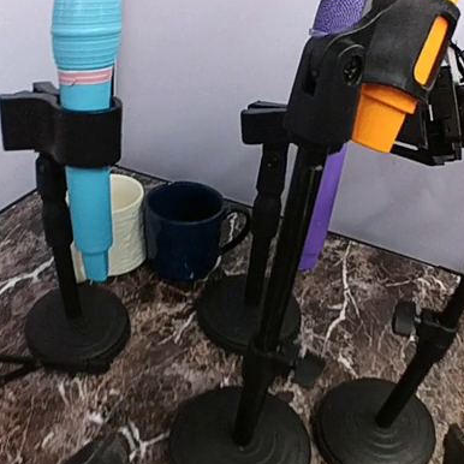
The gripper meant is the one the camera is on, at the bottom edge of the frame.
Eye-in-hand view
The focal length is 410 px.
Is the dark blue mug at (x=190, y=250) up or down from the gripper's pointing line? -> In the tool frame, the vertical direction toward the dark blue mug at (x=190, y=250) is down.
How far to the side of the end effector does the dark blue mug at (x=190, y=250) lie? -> Measured sideways from the fingers, the position of the dark blue mug at (x=190, y=250) is 0.095 m left.
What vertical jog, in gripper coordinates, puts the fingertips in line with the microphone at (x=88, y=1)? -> In the end effector's frame, the vertical correction needed to align with the microphone at (x=88, y=1) is 0.133 m up.
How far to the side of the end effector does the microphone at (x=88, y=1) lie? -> Measured sideways from the fingers, the position of the microphone at (x=88, y=1) is 0.108 m left.
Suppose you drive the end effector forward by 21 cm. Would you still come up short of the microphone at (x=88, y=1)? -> No.
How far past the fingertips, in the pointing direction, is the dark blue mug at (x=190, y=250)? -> The forward distance from the fingertips along the approach axis to the dark blue mug at (x=190, y=250) is 0.331 m.
